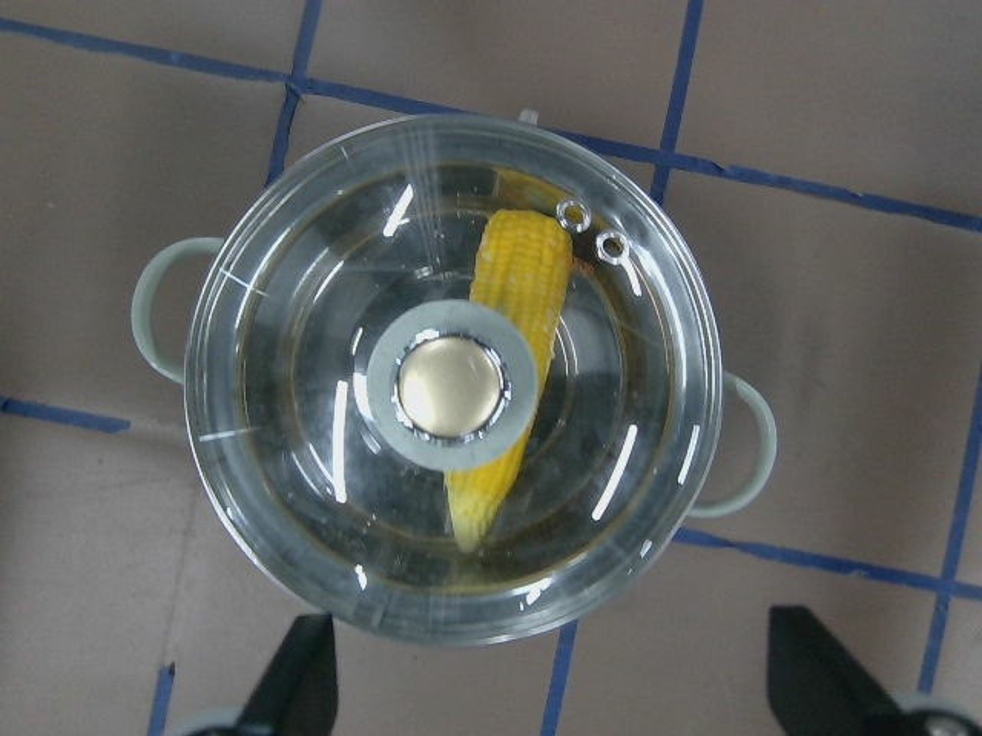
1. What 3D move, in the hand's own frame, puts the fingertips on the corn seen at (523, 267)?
You'd move 2 mm right, 86 mm up and 206 mm forward.
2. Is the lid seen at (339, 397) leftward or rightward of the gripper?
Going by the photo, left.
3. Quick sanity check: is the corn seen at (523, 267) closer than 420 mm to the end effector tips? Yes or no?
yes
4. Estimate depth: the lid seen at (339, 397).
It's about 413 mm away.
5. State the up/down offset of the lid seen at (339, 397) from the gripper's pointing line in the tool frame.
Shift 12 mm up to line up.
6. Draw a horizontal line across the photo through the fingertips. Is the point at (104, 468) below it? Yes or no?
No.
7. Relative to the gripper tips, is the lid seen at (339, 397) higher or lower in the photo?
The lid seen at (339, 397) is higher in the photo.
